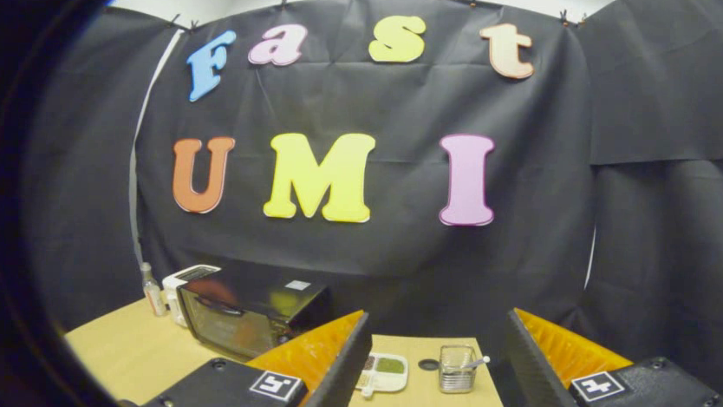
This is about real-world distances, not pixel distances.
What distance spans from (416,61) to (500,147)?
44.2 cm

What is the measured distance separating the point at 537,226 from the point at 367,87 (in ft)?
2.466

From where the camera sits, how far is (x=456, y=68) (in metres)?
0.790

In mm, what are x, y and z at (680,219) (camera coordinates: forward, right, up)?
(314, 715, -44)

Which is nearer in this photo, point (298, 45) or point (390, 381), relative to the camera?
point (390, 381)

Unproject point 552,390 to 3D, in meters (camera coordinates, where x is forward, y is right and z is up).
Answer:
(0.054, 0.055, -0.072)

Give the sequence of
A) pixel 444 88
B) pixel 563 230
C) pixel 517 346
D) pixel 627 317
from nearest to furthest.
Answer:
pixel 517 346 < pixel 627 317 < pixel 563 230 < pixel 444 88

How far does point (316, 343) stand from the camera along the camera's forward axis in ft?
0.368

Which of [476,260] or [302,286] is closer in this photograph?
[302,286]

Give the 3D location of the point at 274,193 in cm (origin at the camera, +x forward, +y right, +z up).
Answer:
(91.0, -29.8, 3.6)

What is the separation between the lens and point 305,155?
901 mm

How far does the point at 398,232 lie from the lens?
32.12 inches

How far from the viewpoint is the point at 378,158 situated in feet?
2.799

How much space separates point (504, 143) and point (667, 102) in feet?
1.753

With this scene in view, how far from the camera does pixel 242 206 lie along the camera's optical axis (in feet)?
3.012

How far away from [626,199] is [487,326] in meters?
0.626

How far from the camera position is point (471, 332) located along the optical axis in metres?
0.745

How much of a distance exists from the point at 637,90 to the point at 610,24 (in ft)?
1.187

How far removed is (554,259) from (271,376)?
87.8 cm

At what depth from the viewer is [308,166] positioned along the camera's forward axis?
898 millimetres

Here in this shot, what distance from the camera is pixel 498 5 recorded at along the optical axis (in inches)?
28.71

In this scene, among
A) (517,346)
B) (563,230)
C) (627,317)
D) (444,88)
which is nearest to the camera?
(517,346)

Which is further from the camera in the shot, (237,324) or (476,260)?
(476,260)
